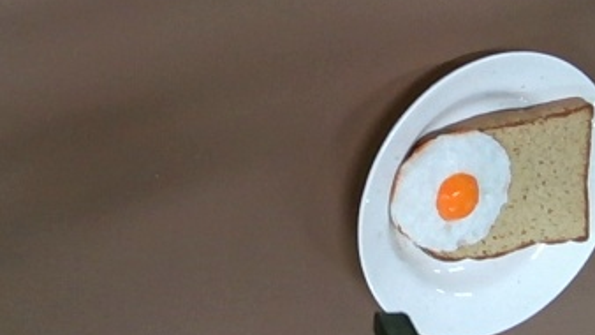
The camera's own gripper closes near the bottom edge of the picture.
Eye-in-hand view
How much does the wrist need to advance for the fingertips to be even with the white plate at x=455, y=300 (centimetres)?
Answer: roughly 33.9cm
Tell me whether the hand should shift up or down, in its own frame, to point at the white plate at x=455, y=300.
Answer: down
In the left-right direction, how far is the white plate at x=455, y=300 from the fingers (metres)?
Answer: right 0.190m
